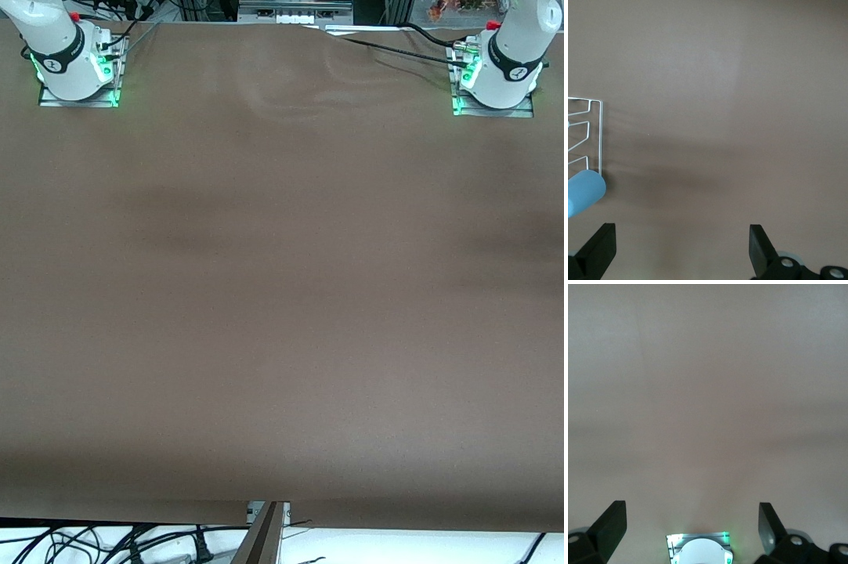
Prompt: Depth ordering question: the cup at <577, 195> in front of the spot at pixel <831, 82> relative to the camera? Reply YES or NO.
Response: YES

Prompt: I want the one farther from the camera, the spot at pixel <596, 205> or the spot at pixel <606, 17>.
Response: The spot at pixel <596, 205> is the farther one.

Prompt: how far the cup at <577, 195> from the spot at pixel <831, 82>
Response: Just about 637 millimeters.

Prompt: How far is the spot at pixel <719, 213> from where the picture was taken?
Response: Close to 617 millimeters.

